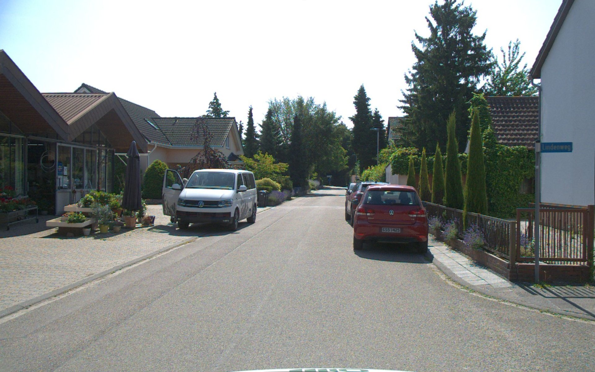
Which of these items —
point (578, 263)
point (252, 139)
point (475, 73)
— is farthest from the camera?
point (252, 139)

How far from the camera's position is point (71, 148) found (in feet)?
63.0

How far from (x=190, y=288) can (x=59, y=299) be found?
6.00 feet

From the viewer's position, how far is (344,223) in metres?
18.8

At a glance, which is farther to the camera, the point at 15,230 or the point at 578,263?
the point at 15,230

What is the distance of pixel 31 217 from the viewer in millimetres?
16476

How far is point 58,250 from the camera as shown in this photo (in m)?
11.6

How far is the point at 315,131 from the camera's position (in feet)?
194

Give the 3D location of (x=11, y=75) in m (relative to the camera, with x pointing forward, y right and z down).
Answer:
(13.69, -7.94, -2.81)

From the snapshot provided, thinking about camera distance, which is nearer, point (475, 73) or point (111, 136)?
point (111, 136)

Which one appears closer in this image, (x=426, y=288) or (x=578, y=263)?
(x=426, y=288)

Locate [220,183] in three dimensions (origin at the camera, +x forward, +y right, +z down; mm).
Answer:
(19115, -3122, 33)

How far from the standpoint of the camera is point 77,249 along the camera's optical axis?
1175 cm

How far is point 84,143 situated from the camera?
2043cm

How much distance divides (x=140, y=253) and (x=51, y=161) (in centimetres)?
1391

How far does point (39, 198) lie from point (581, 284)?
60.5 ft

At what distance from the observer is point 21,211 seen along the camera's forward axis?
1530 centimetres

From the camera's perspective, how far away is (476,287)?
7.86 meters

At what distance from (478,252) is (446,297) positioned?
131 inches

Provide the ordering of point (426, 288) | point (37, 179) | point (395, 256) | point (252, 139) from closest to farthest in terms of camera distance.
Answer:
point (426, 288) < point (395, 256) < point (37, 179) < point (252, 139)

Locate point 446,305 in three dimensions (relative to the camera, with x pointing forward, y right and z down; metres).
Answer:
(6.64, 1.92, 1.55)

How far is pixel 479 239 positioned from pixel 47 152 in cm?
2011

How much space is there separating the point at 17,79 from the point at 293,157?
146ft
